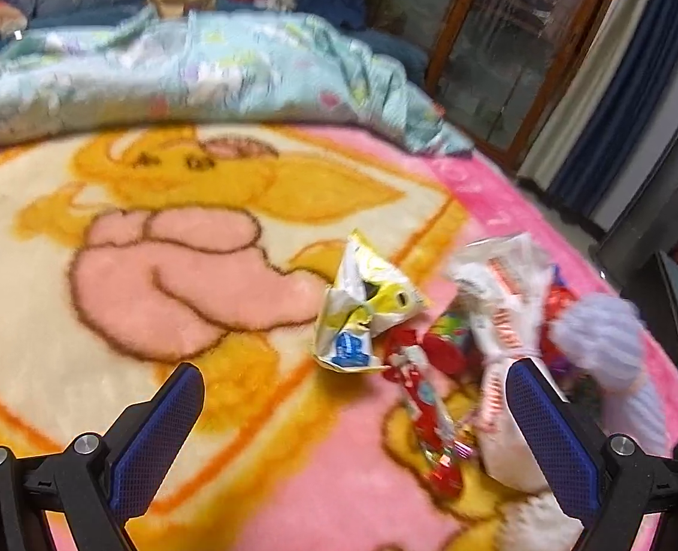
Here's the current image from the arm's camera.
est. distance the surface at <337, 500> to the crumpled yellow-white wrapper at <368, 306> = 4.3 inches.
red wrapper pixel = <428, 414>
